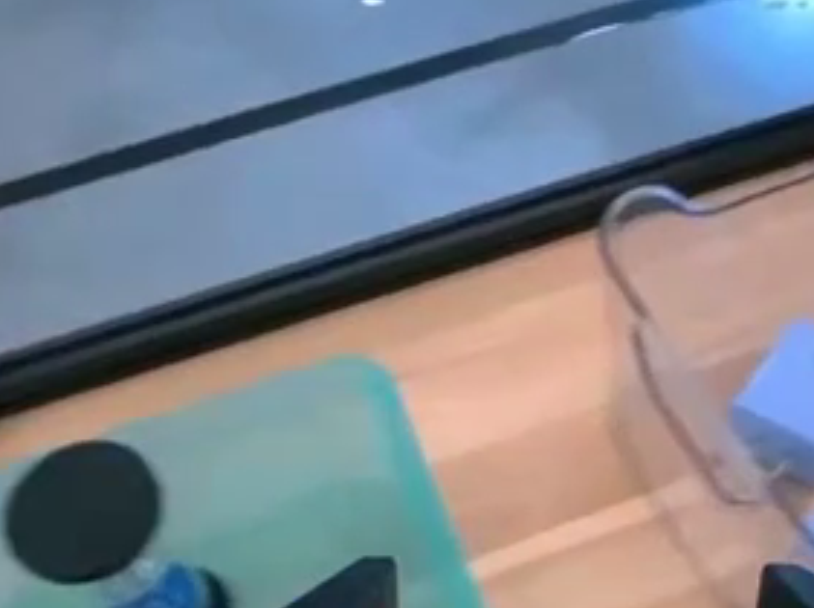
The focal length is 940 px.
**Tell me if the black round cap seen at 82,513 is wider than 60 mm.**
No

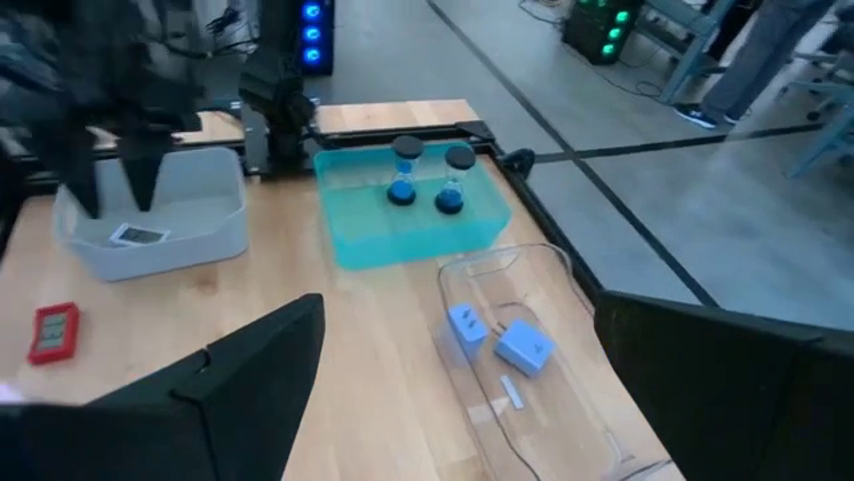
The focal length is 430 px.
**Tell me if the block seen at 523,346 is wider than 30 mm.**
Yes

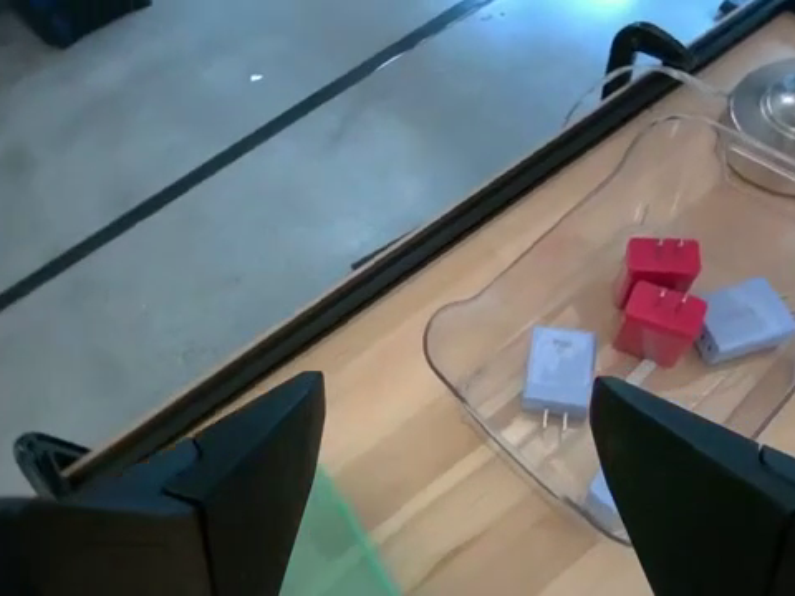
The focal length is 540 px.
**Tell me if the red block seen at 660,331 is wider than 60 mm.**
No

